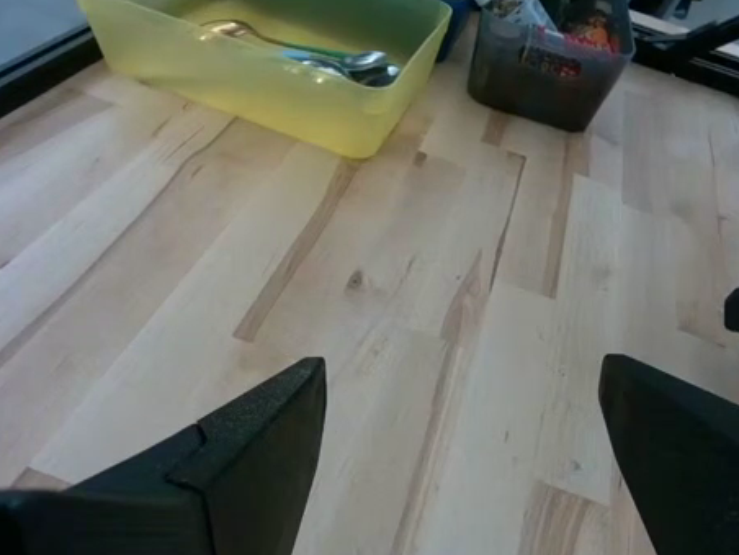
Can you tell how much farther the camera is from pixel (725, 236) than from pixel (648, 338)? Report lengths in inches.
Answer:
About 3.3 inches.
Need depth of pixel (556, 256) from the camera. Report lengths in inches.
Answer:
The depth is 14.8 inches.
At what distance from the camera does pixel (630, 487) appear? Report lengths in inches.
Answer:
About 3.6 inches from the camera.
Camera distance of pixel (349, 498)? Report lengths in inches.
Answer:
It's roughly 9.7 inches from the lens.
